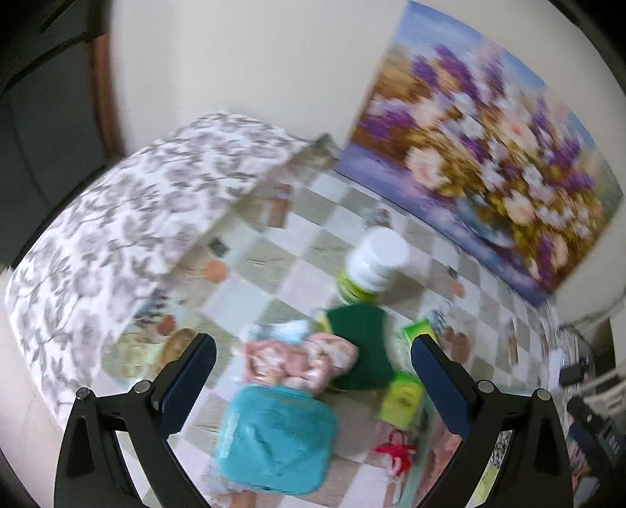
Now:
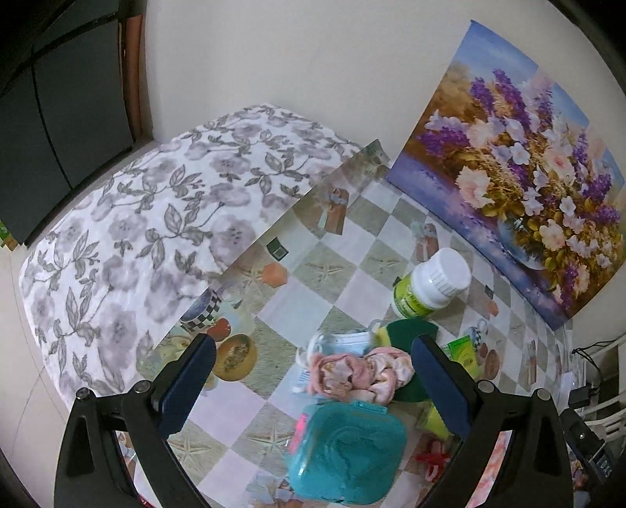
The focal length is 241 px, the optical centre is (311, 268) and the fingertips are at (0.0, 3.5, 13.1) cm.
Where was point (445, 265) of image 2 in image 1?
[377, 246]
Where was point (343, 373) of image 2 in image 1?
[273, 360]
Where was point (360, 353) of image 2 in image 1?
[297, 341]
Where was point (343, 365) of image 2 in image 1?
[272, 352]
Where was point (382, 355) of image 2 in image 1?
[316, 342]
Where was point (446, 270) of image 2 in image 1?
[378, 251]
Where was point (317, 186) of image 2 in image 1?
[260, 184]
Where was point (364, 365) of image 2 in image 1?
[295, 351]
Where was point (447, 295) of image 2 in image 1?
[385, 277]
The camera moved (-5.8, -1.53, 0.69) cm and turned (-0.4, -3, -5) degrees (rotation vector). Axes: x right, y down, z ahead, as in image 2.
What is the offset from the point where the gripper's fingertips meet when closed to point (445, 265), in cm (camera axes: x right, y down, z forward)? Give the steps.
Same point in image 1: (377, 246)
Lens distortion: too large to triangulate
Estimated depth ≈ 21.2 cm
Right of the camera ≈ 13.3 cm
Down from the camera ≈ -0.3 cm
From the fingertips = (right, down, depth) − fingertips = (13.3, -0.3, 21.2) − (0.0, 3.5, 13.1) = (13.3, -3.8, 8.1) cm
Between the fingers? no
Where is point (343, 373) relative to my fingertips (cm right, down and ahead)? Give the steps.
Same point in image 1: (273, 360)
Lens distortion: too large to triangulate
Estimated depth ≈ 19.8 cm
Right of the camera ≈ 2.8 cm
Down from the camera ≈ 9.3 cm
From the fingertips = (right, down, depth) − fingertips = (2.8, 9.3, 19.8) − (0.0, 3.5, 13.1) = (2.8, 5.8, 6.7) cm
Between the fingers? no
